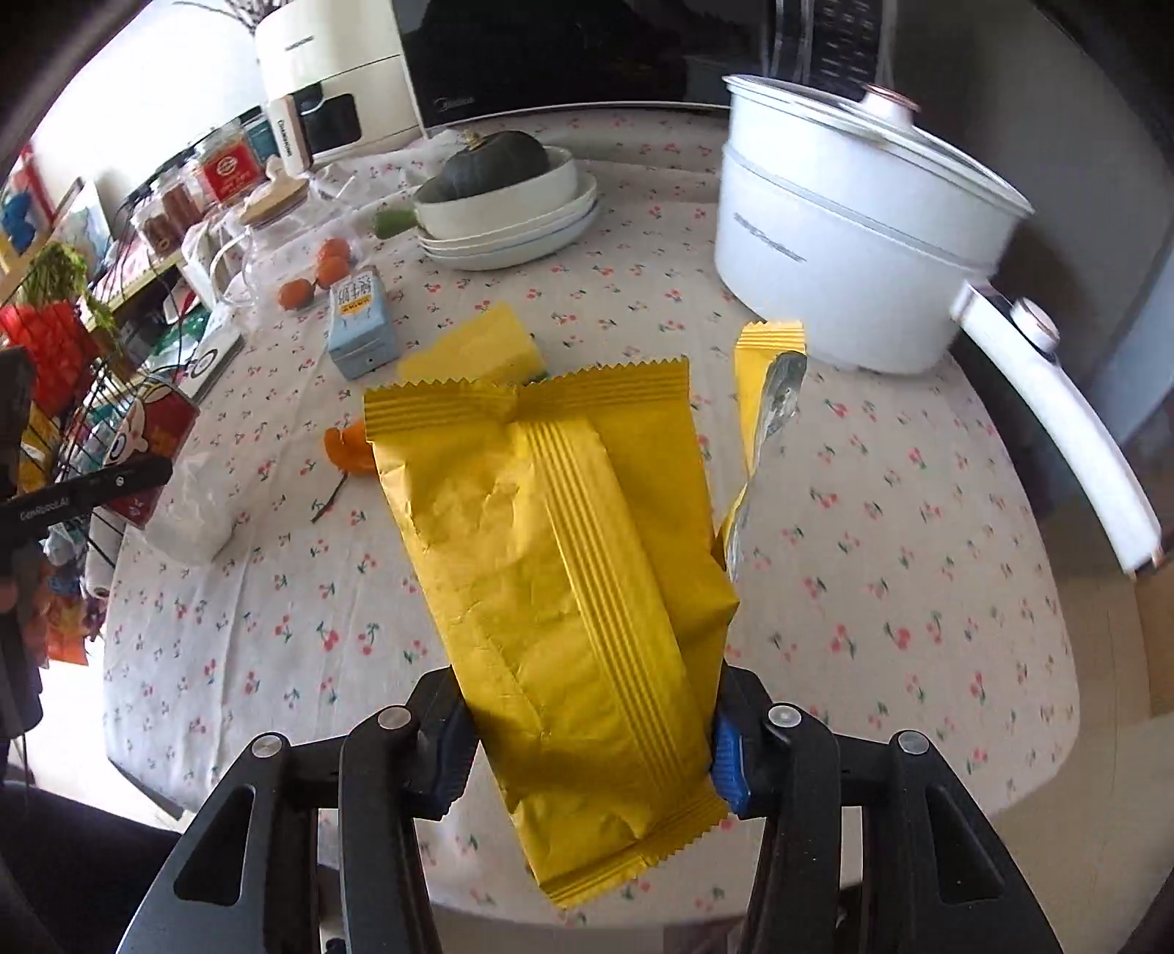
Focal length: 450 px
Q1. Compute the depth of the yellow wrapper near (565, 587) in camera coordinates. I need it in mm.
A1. Approximately 80 mm.

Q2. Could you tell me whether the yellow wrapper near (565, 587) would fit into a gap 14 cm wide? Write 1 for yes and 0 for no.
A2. 1

